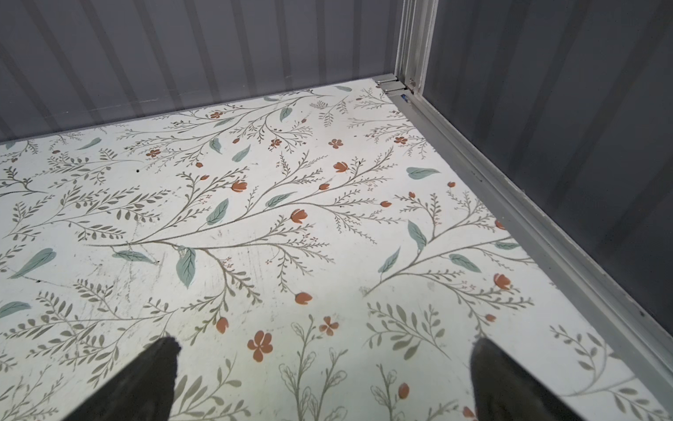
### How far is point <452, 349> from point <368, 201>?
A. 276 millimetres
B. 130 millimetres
B

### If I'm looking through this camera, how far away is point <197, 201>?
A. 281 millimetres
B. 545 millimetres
A

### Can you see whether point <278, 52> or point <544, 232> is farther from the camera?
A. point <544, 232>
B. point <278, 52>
B

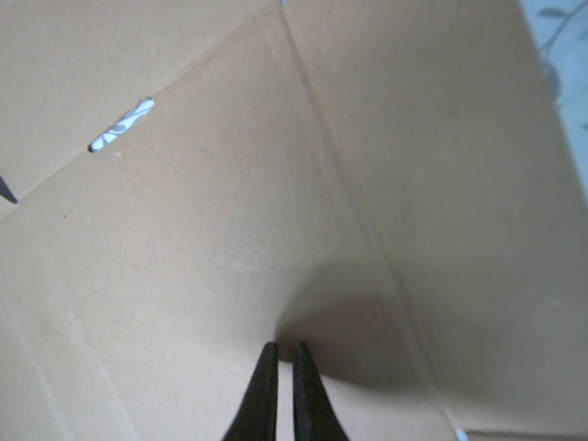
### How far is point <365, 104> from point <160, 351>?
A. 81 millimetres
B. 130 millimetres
B

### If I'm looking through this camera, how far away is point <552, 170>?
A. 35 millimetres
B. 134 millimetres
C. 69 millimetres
C

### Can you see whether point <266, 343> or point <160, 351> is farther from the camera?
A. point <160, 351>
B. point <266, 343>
A

